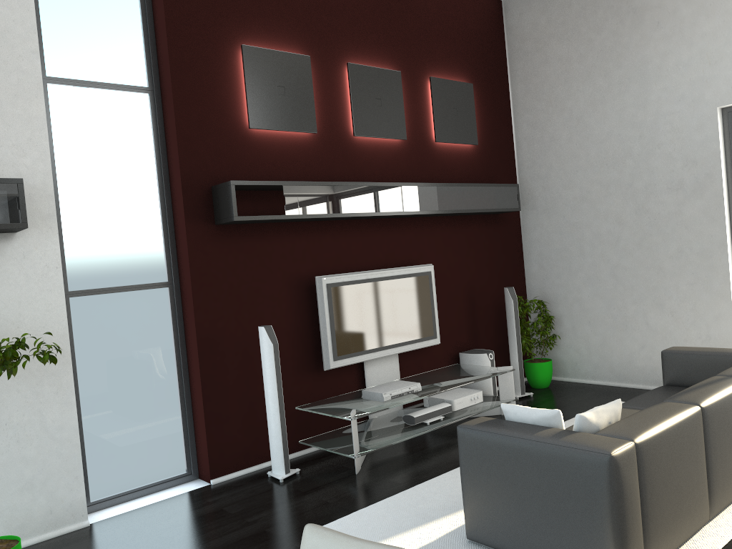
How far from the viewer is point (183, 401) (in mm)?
4958

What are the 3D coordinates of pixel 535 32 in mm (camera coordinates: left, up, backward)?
(-1920, 2748, -7199)

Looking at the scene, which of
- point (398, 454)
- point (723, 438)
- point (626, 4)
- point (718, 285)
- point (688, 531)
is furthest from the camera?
point (626, 4)

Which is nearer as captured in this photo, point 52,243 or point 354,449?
point 52,243

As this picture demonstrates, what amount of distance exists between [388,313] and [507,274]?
212 centimetres

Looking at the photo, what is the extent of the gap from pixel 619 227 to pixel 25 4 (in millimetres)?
5633

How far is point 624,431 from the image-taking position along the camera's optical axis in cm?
307

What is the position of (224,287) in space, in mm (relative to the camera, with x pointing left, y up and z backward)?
(1112, -104, -4994)

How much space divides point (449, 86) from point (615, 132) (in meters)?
1.78

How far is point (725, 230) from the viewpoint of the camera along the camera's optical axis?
588 centimetres

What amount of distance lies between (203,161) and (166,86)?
2.03 feet

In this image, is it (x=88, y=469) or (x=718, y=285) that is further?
(x=718, y=285)

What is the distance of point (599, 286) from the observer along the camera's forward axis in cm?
687

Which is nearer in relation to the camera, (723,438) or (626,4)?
(723,438)

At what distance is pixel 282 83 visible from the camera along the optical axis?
17.6 feet

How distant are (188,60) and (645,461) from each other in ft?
13.6

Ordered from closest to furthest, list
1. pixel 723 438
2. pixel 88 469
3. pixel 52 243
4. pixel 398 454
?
pixel 723 438
pixel 52 243
pixel 88 469
pixel 398 454

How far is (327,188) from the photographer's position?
5324 mm

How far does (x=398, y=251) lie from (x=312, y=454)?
210 centimetres

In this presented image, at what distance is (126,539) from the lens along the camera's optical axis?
3966 millimetres

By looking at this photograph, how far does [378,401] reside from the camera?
17.1 ft

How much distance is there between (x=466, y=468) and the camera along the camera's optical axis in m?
3.41

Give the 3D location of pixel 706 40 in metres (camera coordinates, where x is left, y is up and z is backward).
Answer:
(-3.15, 2.16, -5.86)
